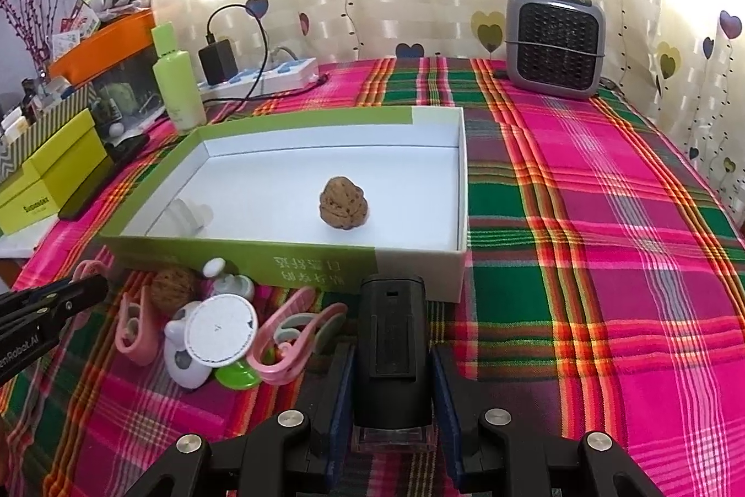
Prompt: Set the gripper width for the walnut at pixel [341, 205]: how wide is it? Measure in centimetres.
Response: That'd be about 2.7 cm.

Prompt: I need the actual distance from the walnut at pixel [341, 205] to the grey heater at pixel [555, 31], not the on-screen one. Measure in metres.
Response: Approximately 0.321 m.

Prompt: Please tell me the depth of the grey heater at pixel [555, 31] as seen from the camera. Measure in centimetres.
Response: 27.2 cm or so.

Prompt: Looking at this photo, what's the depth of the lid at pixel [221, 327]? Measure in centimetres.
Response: That's 12.4 cm.

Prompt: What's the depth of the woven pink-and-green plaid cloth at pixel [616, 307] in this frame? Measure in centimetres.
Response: The woven pink-and-green plaid cloth at pixel [616, 307] sits about 14.7 cm away.

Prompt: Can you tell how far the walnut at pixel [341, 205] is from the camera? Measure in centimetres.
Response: The walnut at pixel [341, 205] sits about 18.2 cm away.

